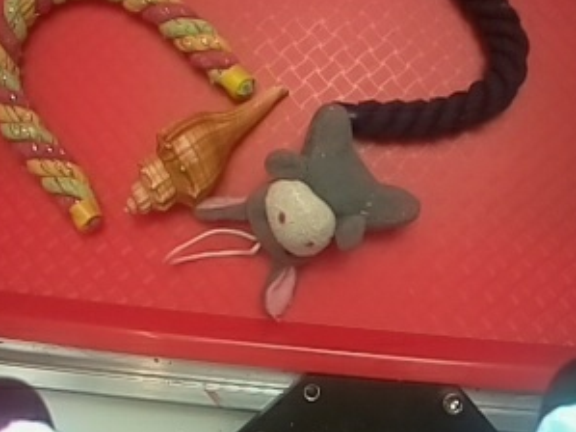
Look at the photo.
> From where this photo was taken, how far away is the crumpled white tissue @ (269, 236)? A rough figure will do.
I don't see a crumpled white tissue.
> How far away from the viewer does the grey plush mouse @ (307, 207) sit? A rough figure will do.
26 cm
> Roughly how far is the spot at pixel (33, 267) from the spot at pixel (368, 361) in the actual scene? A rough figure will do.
16 cm
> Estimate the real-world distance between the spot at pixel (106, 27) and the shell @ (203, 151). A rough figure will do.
8 cm
